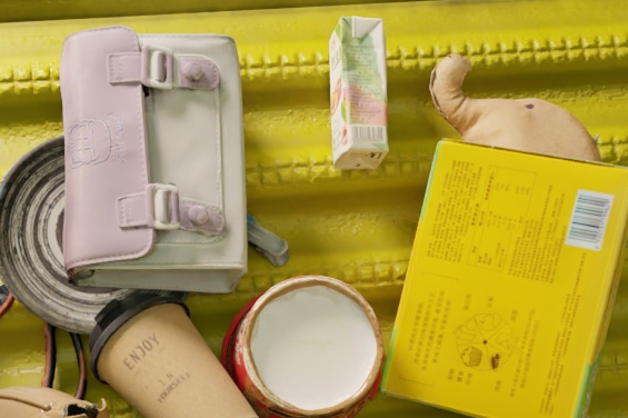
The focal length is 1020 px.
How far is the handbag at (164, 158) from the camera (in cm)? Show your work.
Edge pixels: (156, 34), (156, 290)
Real size ≈ 20.6 cm
Apparent size = 290 - 34 = 256 px
Distance = focal length * real size / apparent size = 1020 * 20.6 / 256 = 82.1 cm
